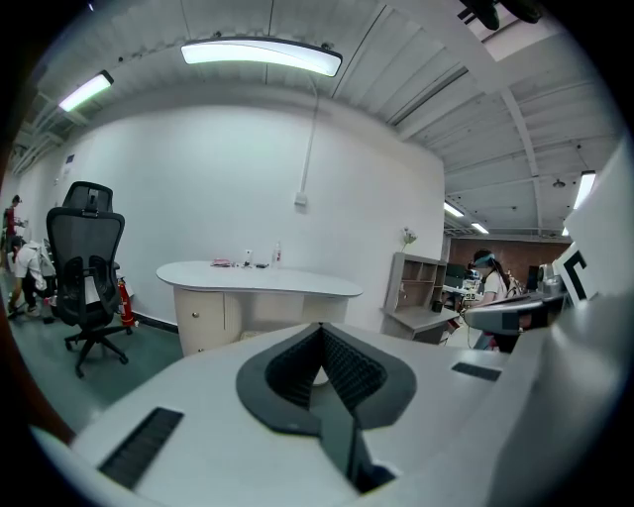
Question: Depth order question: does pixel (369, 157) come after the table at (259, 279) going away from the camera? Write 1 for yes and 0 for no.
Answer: 1

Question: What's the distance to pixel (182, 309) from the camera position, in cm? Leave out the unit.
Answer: 52.3

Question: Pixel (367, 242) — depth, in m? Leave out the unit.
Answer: 1.360

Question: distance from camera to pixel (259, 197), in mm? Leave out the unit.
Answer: 1074

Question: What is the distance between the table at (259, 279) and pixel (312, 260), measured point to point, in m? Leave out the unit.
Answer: 0.548

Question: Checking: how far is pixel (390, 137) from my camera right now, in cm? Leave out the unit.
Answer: 137.4

